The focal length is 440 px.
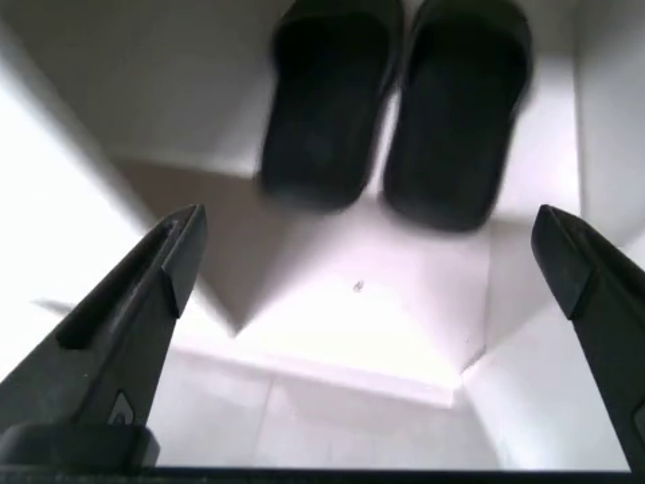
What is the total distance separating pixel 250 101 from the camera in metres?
0.30

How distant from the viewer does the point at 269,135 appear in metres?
0.28

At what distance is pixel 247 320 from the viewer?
441 millimetres

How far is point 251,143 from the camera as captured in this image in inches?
11.22

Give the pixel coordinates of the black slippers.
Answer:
(440, 128)
